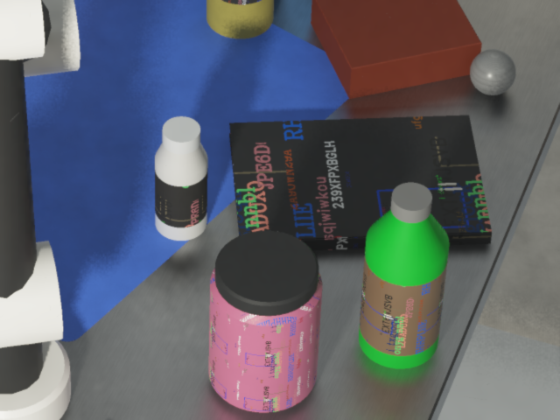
- Guess how far the bottle located at column 403, row 281 is from the lens.
- 1.91 metres
- Find the real distance, not the image one, between the bottle located at column 403, row 281 and the book located at column 355, row 177.
- 0.22 metres
- What is the distance between the camera and the ball located at column 493, row 72?
- 2.18 metres
- What depth would a depth sensor at the camera report for the book located at column 355, row 177?
- 2.11 metres
